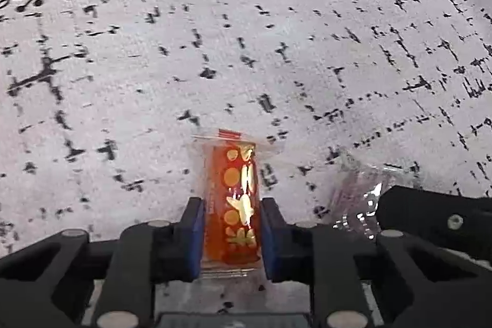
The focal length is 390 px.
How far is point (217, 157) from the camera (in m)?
0.158
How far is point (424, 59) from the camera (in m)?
0.250
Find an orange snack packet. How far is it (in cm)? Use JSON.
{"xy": [232, 222], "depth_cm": 14.2}
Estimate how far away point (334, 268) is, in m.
0.079
